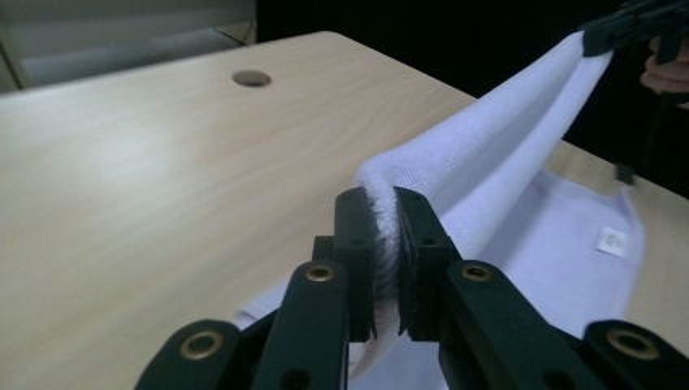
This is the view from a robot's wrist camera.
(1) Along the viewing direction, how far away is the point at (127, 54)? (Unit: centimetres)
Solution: Approximately 172 cm.
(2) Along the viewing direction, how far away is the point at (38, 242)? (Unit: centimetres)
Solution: Approximately 24 cm.
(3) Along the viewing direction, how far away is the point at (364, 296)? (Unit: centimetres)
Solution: Approximately 8 cm.
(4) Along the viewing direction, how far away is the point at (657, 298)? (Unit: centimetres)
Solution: Approximately 30 cm.
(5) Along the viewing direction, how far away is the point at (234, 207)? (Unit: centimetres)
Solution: Approximately 29 cm.
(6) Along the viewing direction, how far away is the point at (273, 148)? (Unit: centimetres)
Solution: Approximately 36 cm.
